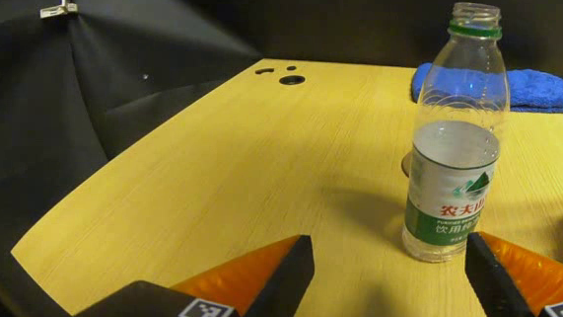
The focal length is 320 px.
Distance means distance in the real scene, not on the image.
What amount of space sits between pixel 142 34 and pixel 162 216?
52.1cm

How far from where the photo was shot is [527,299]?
0.259 feet

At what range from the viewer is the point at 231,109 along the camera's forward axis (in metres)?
0.539

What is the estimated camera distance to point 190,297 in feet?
0.350

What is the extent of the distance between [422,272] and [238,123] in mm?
359

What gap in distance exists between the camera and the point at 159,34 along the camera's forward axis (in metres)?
0.655

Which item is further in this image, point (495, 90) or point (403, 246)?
point (403, 246)

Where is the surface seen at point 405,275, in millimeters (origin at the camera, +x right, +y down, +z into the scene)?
(95, 118, 242)

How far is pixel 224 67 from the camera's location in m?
0.729

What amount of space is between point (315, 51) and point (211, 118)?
0.296 meters

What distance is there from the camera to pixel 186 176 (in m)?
0.396

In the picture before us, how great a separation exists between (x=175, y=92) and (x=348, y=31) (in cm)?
44.3

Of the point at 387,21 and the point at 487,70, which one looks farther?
the point at 387,21

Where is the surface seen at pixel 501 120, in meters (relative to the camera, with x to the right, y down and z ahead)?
(0.124, -0.020, 0.147)

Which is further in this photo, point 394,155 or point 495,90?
point 394,155

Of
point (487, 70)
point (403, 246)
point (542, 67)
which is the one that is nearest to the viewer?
point (487, 70)

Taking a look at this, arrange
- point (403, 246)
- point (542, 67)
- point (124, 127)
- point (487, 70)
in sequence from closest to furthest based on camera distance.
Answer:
point (487, 70), point (403, 246), point (542, 67), point (124, 127)

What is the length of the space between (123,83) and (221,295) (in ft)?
2.312

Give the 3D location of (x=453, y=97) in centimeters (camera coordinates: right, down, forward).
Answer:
(9.2, -3.6, 14.8)

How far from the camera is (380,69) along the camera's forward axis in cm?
60.6

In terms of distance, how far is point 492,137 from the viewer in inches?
5.99

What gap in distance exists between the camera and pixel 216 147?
0.445 m

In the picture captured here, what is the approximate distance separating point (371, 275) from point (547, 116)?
0.429 meters
